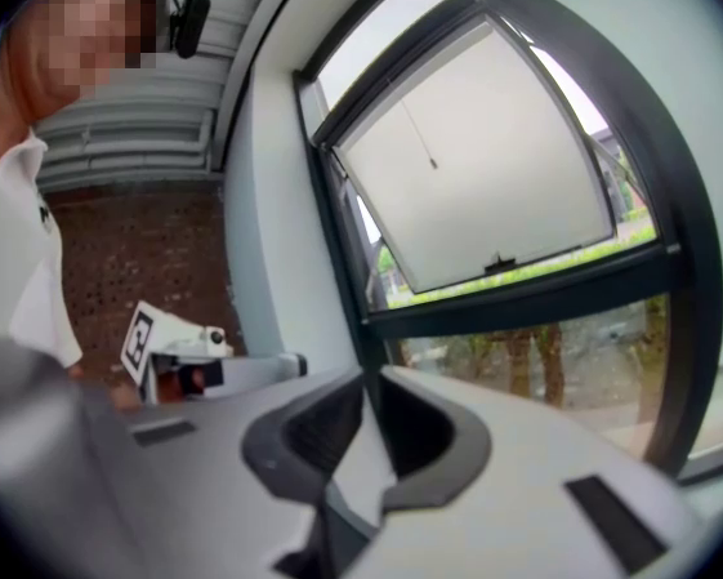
What's the front-to-back distance from the spot at x=244, y=272 to the spot at x=219, y=315, relative to the camera? Answer: approximately 19.3 in
Which of the spot at x=209, y=241 and the spot at x=365, y=356 is at the greater distance from the camera? Answer: the spot at x=209, y=241
Tell me how far into the scene the spot at x=494, y=330 sits, measured from the camera. Answer: approximately 15.3 in
How far back from the lens is the spot at x=442, y=236? Answer: approximately 27.8 in
What's the range from the camera to the spot at x=446, y=250? Answer: approximately 28.6 in
Using depth, how far is the spot at x=219, y=315 from the spot at x=494, y=330? Answer: approximately 67.5 in
